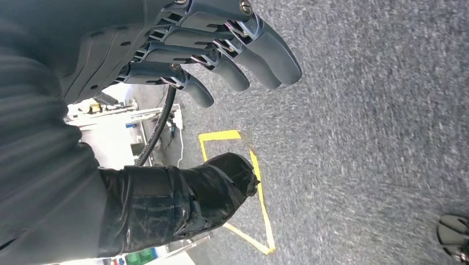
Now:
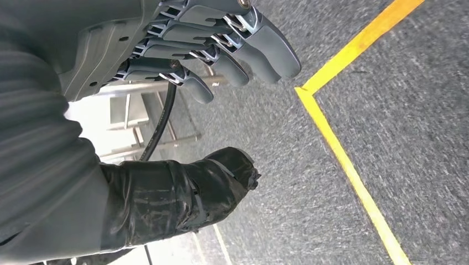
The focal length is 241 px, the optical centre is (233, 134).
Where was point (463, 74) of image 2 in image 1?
out of view
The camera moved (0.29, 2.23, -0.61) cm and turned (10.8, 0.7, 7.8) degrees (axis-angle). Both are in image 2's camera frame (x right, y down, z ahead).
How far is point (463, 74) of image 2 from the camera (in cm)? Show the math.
Same point in image 1: out of view, so can't triangulate
Estimated depth ~ 40.6 cm
